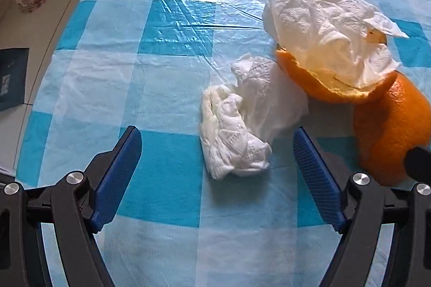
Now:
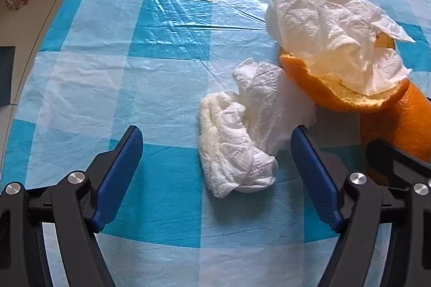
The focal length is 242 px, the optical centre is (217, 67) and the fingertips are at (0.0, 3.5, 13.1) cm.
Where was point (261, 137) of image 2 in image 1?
[257, 124]
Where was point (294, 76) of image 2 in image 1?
[287, 69]
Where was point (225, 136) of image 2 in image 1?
[223, 123]
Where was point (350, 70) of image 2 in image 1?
[343, 64]
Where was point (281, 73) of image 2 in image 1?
[274, 66]
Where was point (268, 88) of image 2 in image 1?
[262, 80]
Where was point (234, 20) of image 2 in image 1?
[235, 20]
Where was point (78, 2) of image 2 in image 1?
[92, 4]
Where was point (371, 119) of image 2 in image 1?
[364, 111]
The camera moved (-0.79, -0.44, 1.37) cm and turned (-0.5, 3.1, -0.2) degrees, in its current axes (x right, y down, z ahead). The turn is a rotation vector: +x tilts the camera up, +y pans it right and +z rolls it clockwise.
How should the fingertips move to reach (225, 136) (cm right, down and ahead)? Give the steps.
Same point in image 1: (223, 123)
Lens distortion: small
Without the rotation = (223, 123) rotated by (0.5, -3.1, 0.2) degrees = (210, 121)
Disparity in x = 210 - 225 = -15 px
Pixels from centre = 210 - 217 = -7 px
Depth = (focal length * move right - pixels from centre * move ahead) / disparity = (242 * (-0.79) - (-7) * 1.37) / (-15) = (-191.18 - (-9.59)) / (-15) = -181.59 / (-15) = 12.1 cm
Right of the camera = (x - centre x) * depth / focal length = (225 - 217) * 12.1 / 242 = 0.4 cm
Down from the camera = (y - centre y) * depth / focal length = (136 - 67) * 12.1 / 242 = 3.4 cm
Offset = (right, down, depth) - fingertips = (0.4, 3.4, 12.1) - (0.0, 3.5, 13.1) = (0.4, -0.1, -1.0) cm
Between the fingers? yes
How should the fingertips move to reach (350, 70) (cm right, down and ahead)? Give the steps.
Same point in image 1: (343, 64)
Lens distortion: too large to triangulate
Depth ~ 11.9 cm
Right of the camera ~ 7.4 cm
Down from the camera ~ 0.1 cm
Offset = (right, down, depth) - fingertips = (7.4, 0.1, 11.9) - (0.0, 3.5, 13.1) = (7.4, -3.4, -1.2) cm
Between the fingers? no
